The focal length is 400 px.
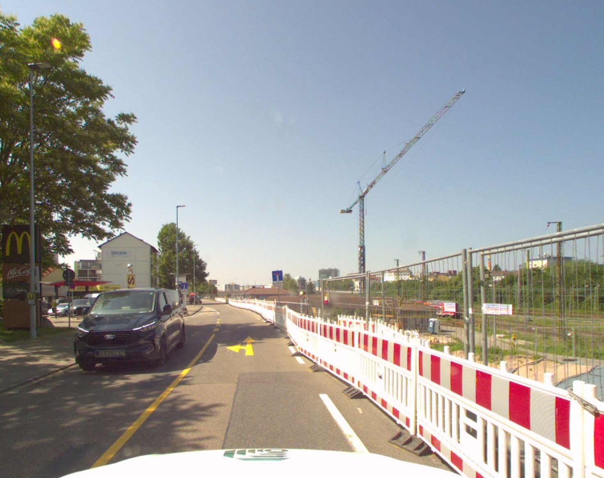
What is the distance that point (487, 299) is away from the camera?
4.16 meters

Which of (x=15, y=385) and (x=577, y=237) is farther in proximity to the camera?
(x=15, y=385)

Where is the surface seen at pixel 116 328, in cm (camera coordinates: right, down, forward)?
(-422, 199, 835)

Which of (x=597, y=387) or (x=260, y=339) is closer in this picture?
(x=260, y=339)

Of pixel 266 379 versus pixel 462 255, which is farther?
pixel 266 379

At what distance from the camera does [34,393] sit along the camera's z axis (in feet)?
20.1

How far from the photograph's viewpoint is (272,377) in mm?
7362

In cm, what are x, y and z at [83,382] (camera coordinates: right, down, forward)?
(-438, 279, 712)

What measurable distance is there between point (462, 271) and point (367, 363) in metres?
2.18

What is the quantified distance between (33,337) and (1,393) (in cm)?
872

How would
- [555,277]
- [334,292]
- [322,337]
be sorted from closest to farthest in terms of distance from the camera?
[555,277]
[322,337]
[334,292]

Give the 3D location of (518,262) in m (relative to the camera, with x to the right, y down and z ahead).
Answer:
(1.65, 0.21, 3.35)

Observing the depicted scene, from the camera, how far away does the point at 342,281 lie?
9237 millimetres

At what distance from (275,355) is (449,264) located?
6761 mm

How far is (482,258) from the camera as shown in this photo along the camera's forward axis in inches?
160

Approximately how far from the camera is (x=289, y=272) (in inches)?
876

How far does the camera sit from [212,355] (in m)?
10.3

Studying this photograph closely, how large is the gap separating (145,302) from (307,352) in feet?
16.3

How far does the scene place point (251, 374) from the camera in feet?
25.3

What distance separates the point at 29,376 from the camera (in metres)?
7.50

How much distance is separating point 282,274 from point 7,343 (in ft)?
45.3

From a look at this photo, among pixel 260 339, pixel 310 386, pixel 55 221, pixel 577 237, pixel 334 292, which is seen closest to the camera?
pixel 577 237

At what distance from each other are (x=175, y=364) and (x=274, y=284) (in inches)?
527
